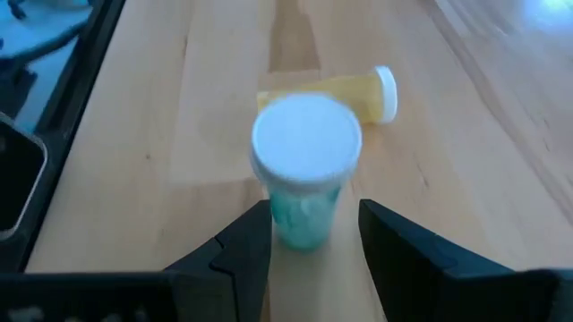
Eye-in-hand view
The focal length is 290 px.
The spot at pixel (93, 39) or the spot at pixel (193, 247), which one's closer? The spot at pixel (193, 247)
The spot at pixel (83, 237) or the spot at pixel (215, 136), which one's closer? The spot at pixel (83, 237)
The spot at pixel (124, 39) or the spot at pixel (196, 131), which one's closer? The spot at pixel (196, 131)
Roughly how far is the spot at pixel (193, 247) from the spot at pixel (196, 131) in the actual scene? 6.1 cm
